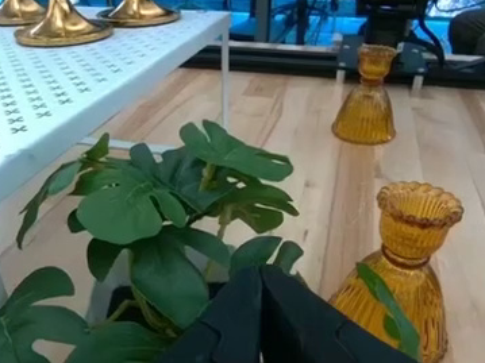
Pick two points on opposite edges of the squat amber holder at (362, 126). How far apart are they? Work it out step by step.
Actual size ≈ 10.4 cm
Opposite edges: (363, 143), (365, 45)
Size in the image = √((365 − 363)² + (143 − 45)²) = 98 px
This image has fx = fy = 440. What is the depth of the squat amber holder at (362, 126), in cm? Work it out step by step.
Depth = focal length × actual size / size in the image = 440 × 10.4 / 98 = 46.7 cm
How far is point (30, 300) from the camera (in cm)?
14.2
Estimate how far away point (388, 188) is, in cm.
22.6
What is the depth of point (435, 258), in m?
0.317
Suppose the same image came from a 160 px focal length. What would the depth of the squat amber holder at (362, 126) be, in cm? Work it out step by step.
Depth = focal length × actual size / size in the image = 160 × 10.4 / 98 = 17.0 cm
